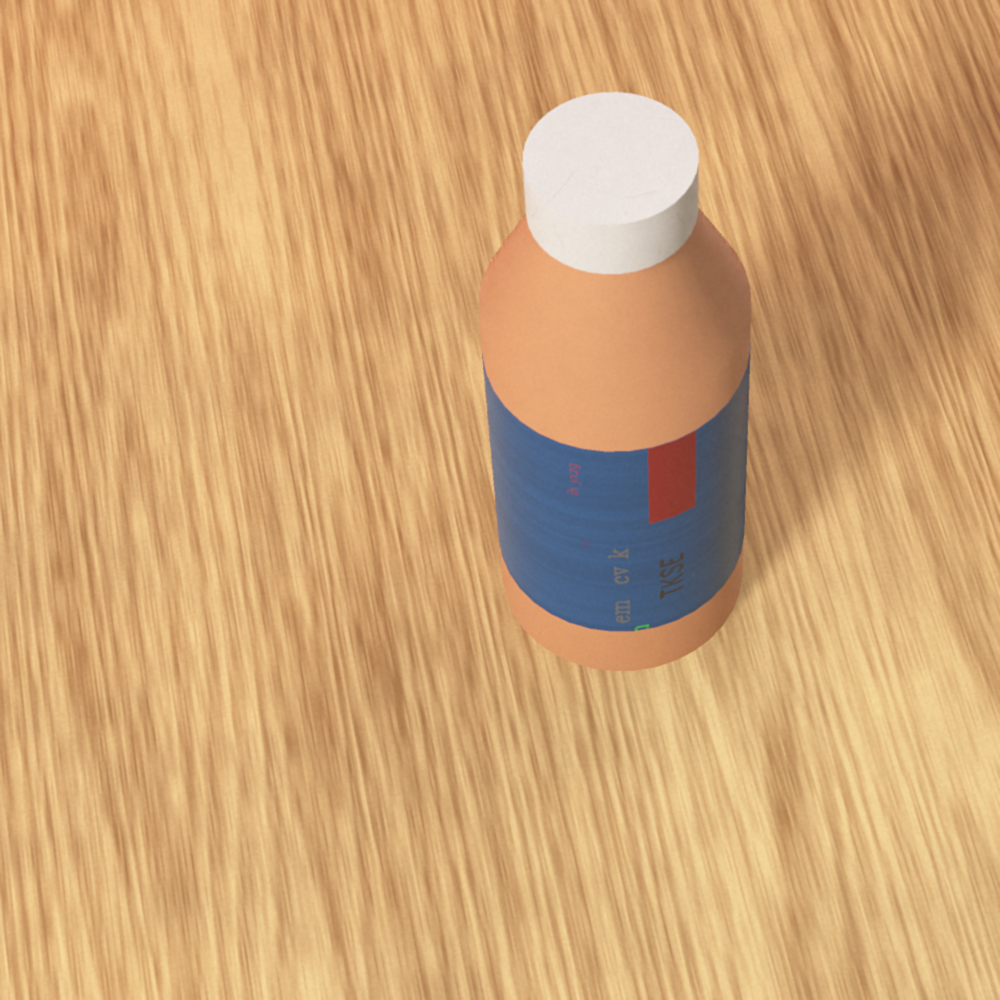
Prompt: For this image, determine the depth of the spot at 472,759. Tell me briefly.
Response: From where the picture was taken, the spot at 472,759 is about 57.2 centimeters away.

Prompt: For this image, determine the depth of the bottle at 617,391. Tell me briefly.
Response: From where the picture was taken, the bottle at 617,391 is about 50.9 centimeters away.

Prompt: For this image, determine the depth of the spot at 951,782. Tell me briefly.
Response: From where the picture was taken, the spot at 951,782 is about 56.4 centimeters away.

